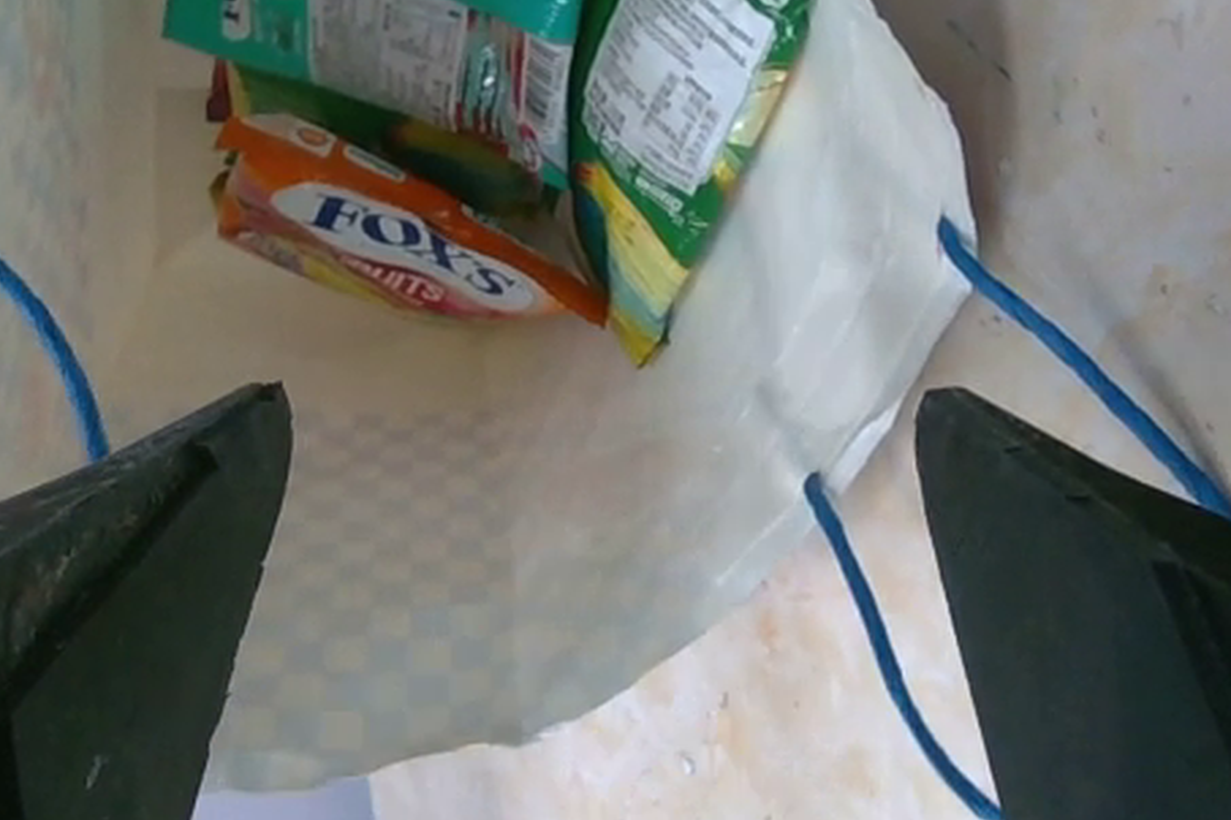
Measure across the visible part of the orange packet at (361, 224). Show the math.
Actual span ~ 12.2 cm
Edge pixels: (232, 165), (553, 313)
Span in the image = sqrt((553 - 232)**2 + (313 - 165)**2) = 353 px
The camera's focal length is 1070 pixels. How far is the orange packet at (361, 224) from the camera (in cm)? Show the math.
Distance = focal length * actual span / span in the image = 1070 * 12.2 / 353 = 37.0 cm
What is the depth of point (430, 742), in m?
0.280
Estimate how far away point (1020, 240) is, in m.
0.237
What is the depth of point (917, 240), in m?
0.253
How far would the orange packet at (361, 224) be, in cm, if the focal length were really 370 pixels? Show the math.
Distance = focal length * actual span / span in the image = 370 * 12.2 / 353 = 12.8 cm
